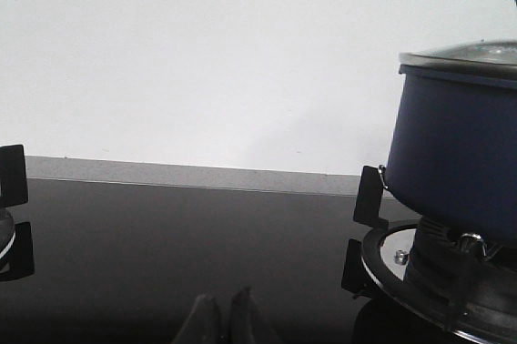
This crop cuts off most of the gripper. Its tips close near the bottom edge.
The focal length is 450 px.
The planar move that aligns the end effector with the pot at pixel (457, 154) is 12.8 cm right and 0.9 cm up.
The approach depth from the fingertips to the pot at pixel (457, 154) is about 14.0 cm.
